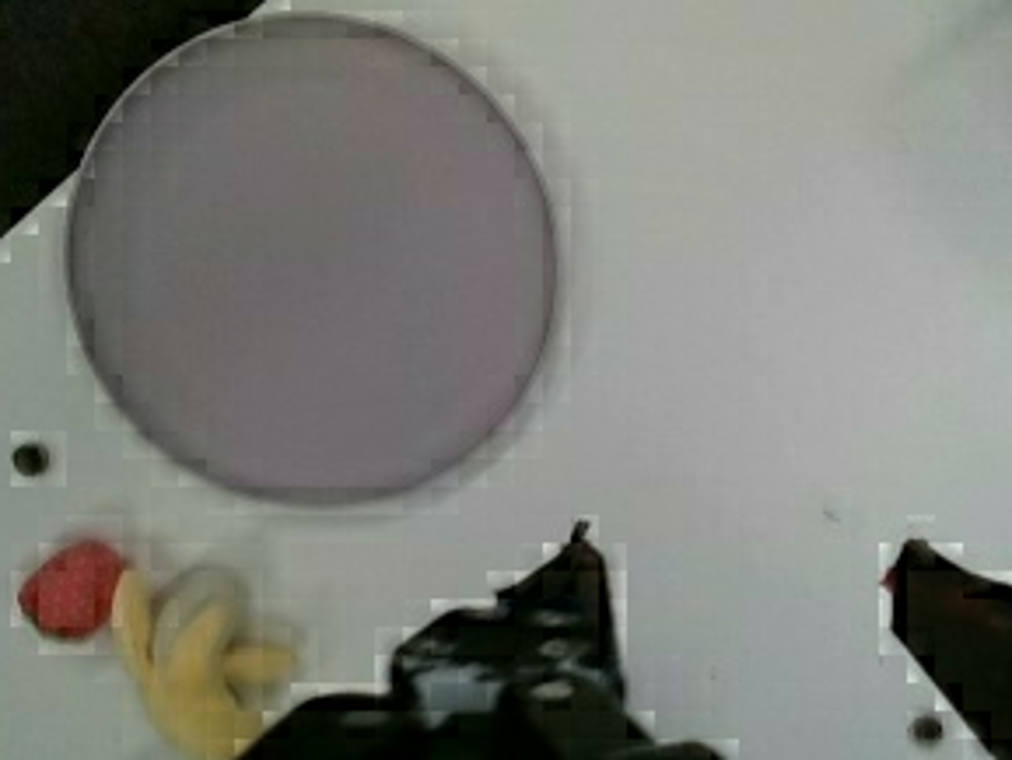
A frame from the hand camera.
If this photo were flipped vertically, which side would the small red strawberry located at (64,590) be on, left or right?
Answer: left
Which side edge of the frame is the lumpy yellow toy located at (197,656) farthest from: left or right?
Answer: right
